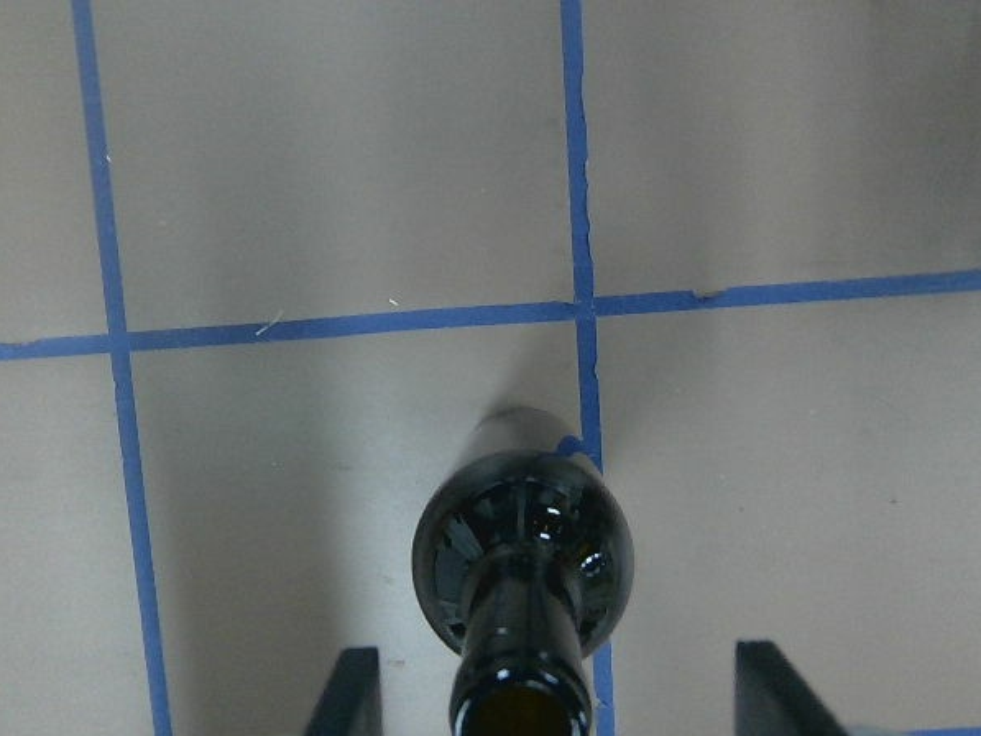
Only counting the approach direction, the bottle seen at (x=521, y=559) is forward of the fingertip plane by 5.4 centimeters.
